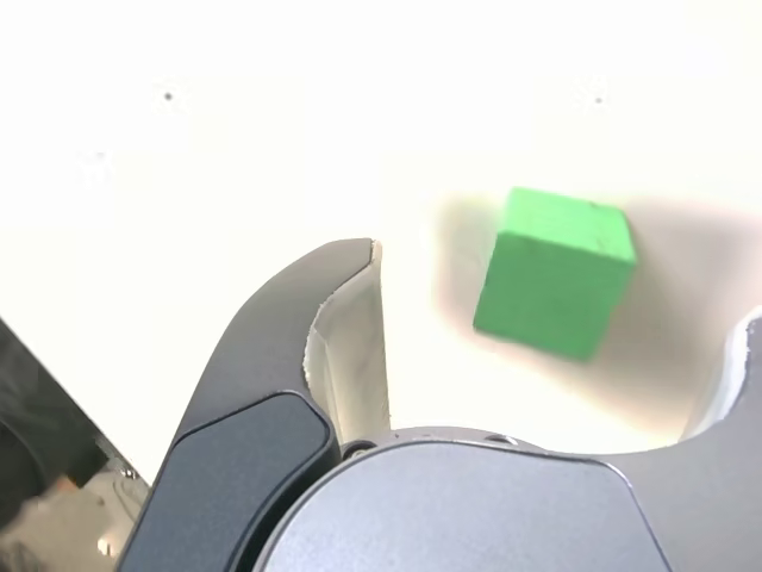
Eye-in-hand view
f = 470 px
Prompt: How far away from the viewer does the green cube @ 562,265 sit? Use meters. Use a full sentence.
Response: The green cube @ 562,265 sits 0.140 meters from the camera.

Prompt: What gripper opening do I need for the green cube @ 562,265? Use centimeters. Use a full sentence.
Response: The green cube @ 562,265 has a width of 4.0 centimeters.

